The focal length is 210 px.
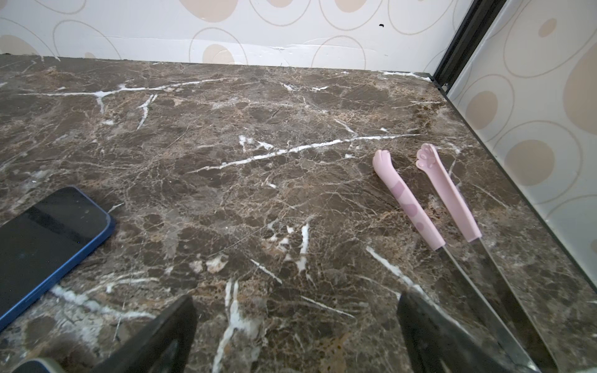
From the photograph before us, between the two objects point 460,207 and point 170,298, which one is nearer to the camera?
point 170,298

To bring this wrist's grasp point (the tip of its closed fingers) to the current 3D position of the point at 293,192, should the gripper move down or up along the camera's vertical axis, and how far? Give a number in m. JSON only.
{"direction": "up", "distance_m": 0.044}

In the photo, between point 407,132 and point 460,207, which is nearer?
point 460,207

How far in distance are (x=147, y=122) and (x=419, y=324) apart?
310mm

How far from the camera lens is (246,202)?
0.643 ft

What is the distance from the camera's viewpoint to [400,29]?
13.83 inches

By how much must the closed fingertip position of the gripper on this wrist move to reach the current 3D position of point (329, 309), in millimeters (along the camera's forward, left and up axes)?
(55, -23, -33)

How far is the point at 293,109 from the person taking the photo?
11.14 inches

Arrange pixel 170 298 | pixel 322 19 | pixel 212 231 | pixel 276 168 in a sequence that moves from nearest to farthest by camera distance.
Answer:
pixel 170 298
pixel 212 231
pixel 276 168
pixel 322 19

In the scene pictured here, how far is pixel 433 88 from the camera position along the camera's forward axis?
33.7cm

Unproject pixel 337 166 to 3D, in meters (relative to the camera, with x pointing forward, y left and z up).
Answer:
(0.228, -0.043, 0.019)

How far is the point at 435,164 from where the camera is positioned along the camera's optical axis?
0.681 ft

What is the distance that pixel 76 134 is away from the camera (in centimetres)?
23.5

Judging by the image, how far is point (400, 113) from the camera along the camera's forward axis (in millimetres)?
292

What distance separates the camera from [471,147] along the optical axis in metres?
0.258

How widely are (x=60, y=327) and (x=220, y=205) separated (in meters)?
0.121

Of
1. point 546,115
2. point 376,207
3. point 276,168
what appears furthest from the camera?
point 546,115

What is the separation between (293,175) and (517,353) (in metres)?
0.201

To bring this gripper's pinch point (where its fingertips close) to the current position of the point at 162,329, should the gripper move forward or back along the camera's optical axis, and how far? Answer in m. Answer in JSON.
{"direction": "back", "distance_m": 0.022}

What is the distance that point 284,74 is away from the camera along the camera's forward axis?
1.108 feet

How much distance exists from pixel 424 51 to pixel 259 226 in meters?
0.415

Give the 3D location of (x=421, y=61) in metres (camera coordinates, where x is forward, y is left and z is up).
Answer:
(0.387, -0.229, 0.214)

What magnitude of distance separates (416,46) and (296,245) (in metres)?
0.400

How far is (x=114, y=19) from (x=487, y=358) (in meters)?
0.537

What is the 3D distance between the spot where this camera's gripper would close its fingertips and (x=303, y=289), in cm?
6.6

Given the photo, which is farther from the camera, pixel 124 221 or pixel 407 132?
pixel 407 132

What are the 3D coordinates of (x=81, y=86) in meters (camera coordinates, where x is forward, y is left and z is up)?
(0.288, 0.300, 0.128)
